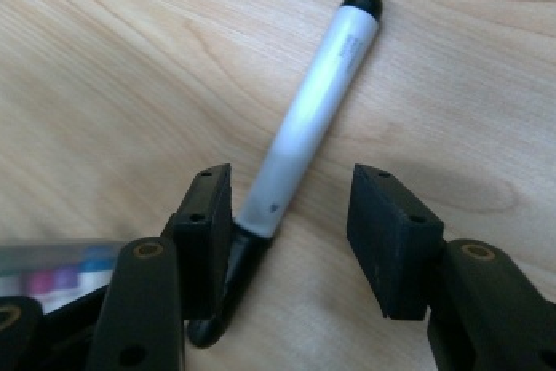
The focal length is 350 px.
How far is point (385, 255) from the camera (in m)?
0.077
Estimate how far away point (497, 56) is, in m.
0.111
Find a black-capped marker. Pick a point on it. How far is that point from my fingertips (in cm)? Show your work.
Where the fingertips would meet: at (284, 199), depth ≈ 11.2 cm
Black-capped marker: at (352, 31), depth ≈ 11.2 cm
Forward = object depth − fingertip depth = 11.2 − 11.2 = 0.0 cm
Right of the fingertips ≈ 2.2 cm
Down from the fingertips ≈ -5.4 cm
Straight-line distance = √(forward² + right² + down²) = √(0.0² + 2.2² + (-5.4)²) = 5.8 cm
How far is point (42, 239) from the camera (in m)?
0.166
